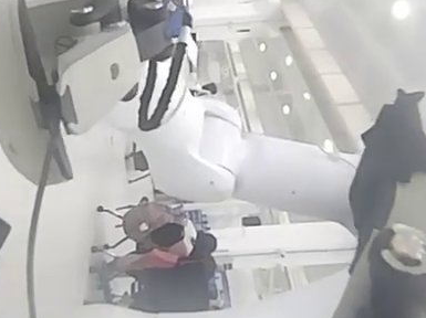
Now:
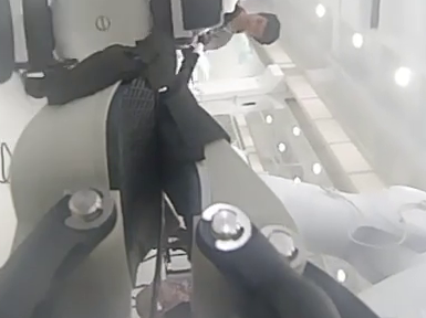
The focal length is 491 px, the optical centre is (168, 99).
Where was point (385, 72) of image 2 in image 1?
[384, 3]
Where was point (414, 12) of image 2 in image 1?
out of view
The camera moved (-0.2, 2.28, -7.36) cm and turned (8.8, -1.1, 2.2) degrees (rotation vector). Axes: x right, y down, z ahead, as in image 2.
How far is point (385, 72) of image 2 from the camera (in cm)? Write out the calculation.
Same point in image 1: (384, 3)
Lens distortion: small
Corrected for the turn = (384, 3) rotated by (-8.8, 1.1, -2.2) degrees = (389, 71)
Shift in x = 389 − 385 = 4 px, too small to triangulate
Estimated depth ≈ 598.6 cm
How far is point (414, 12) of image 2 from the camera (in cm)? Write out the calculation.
Same point in image 1: out of view, so can't triangulate
Estimated depth ≈ 545.1 cm
